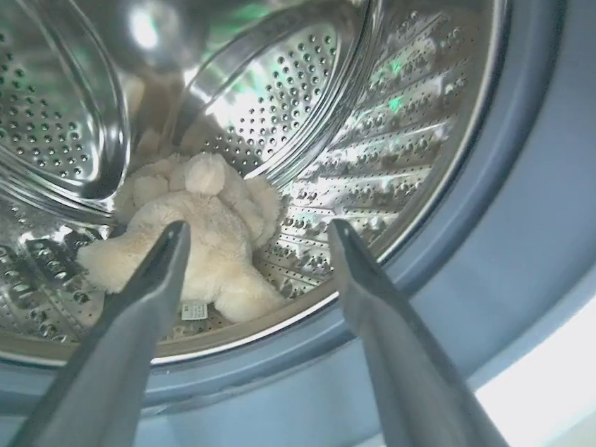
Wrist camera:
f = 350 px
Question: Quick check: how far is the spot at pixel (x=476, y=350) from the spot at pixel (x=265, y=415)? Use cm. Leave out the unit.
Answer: 12.4

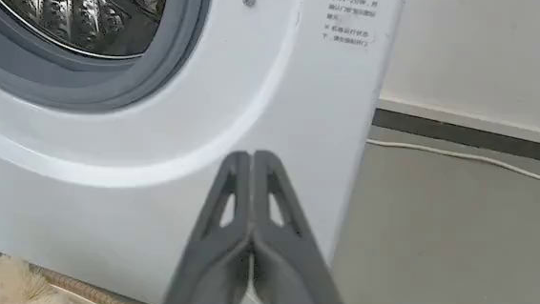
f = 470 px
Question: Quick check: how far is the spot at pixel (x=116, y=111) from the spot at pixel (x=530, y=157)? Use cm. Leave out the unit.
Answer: 81.5

